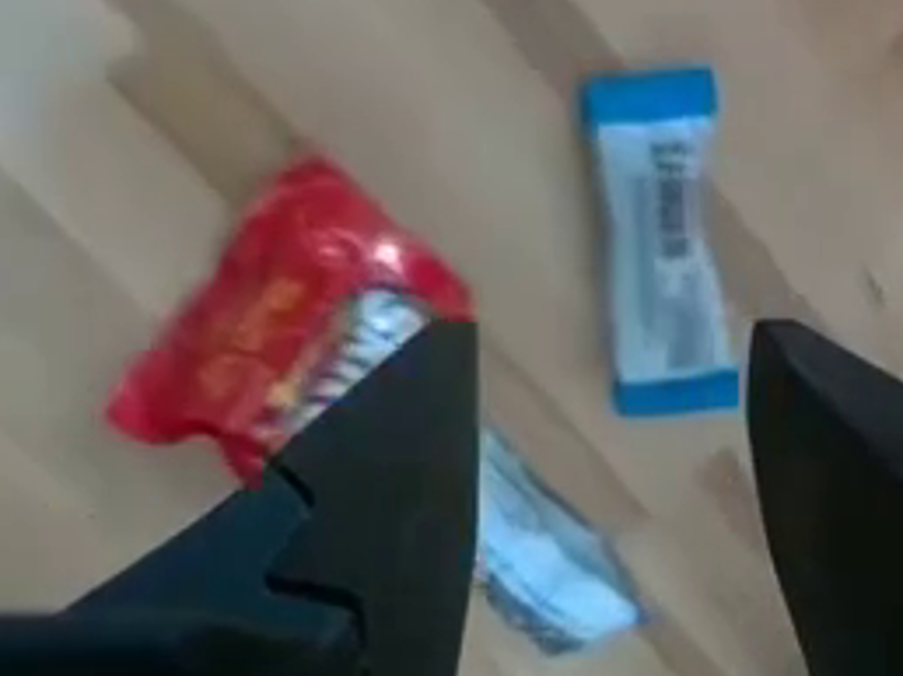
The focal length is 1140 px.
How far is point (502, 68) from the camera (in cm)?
29.2
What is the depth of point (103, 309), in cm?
27.3
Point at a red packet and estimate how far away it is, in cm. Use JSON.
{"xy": [327, 285], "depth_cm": 27.4}
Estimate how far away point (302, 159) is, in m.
0.281
